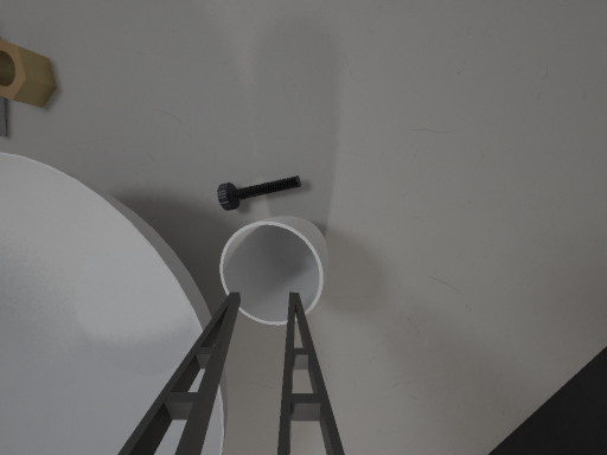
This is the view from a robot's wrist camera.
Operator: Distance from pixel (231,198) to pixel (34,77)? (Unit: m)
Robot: about 0.18 m
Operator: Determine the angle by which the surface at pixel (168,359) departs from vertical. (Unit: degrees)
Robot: about 90°
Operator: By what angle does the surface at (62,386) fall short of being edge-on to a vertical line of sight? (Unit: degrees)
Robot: about 50°
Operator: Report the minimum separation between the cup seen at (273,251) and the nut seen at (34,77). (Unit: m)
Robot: about 0.21 m
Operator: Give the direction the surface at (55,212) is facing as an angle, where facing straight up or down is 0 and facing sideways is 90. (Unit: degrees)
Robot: about 42°
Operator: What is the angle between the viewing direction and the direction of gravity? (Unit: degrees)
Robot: about 16°
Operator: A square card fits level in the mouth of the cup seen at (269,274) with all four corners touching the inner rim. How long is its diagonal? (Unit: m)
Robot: about 0.05 m
